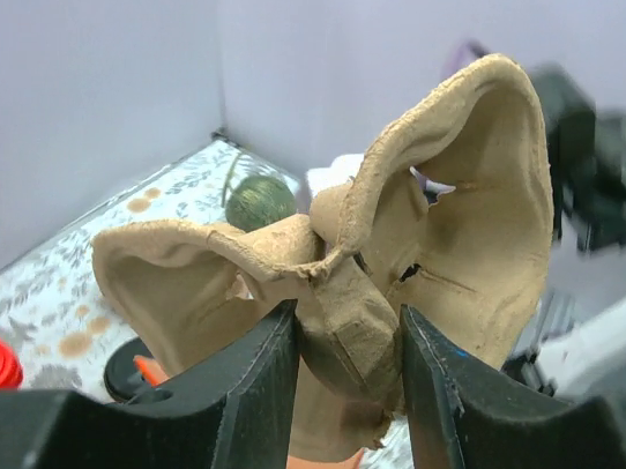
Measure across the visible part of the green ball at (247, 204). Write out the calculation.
Real span ~ 11.1 cm
Endpoints: (226, 213), (288, 189)
Span in the image = sqrt((288 - 226)**2 + (213 - 189)**2) = 66 px
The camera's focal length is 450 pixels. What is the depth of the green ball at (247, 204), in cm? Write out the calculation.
Depth = focal length * real span / span in the image = 450 * 11.1 / 66 = 75.7 cm
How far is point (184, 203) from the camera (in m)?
0.85
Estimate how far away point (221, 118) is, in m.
1.02
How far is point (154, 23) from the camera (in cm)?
74.8
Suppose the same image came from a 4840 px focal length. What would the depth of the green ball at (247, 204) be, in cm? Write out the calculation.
Depth = focal length * real span / span in the image = 4840 * 11.1 / 66 = 814.0 cm
